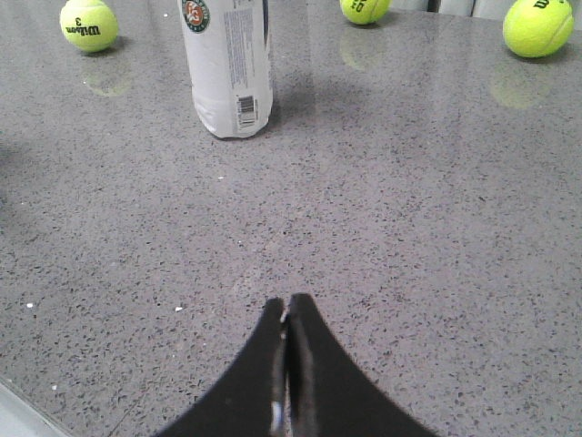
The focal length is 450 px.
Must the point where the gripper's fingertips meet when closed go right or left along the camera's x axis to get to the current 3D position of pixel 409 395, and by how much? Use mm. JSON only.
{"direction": "right", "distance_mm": 61}

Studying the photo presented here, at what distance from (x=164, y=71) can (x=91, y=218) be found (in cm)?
24.9

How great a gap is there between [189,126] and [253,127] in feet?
0.229

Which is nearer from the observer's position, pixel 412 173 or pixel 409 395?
pixel 409 395

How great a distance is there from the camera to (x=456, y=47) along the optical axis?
1.755 ft

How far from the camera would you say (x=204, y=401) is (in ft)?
0.228

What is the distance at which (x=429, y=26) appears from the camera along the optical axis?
58.4cm

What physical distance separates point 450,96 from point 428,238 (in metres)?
0.204

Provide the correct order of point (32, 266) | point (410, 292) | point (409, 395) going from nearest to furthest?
point (409, 395) < point (410, 292) < point (32, 266)

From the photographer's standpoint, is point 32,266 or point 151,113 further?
point 151,113

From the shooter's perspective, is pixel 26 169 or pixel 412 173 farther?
pixel 26 169

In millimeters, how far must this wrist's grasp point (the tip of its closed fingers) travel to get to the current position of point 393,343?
161

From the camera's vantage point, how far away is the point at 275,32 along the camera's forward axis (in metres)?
0.605

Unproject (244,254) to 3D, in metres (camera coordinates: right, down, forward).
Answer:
(-0.031, 0.033, 0.317)

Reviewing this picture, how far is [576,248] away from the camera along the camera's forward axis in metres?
0.301

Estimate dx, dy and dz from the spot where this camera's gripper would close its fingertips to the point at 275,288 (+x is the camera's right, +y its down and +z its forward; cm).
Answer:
(-1.1, 2.0, 17.6)

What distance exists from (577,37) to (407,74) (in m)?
0.223

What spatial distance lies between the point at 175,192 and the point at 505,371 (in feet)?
0.870

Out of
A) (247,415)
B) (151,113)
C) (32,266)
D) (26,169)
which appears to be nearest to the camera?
(247,415)

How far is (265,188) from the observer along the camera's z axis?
14.51 inches

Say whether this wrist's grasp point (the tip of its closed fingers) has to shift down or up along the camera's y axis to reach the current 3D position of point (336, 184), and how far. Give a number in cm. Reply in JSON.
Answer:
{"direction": "up", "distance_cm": 5.1}

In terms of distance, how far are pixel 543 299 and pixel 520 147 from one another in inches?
6.31

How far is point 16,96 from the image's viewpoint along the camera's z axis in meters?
0.511

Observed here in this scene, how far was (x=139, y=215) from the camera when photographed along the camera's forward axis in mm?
353

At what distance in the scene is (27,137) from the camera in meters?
0.448

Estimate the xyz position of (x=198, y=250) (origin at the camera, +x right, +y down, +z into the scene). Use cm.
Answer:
(-6.4, 3.1, 32.2)

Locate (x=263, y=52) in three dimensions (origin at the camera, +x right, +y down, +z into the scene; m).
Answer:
(-0.021, -0.132, 0.380)
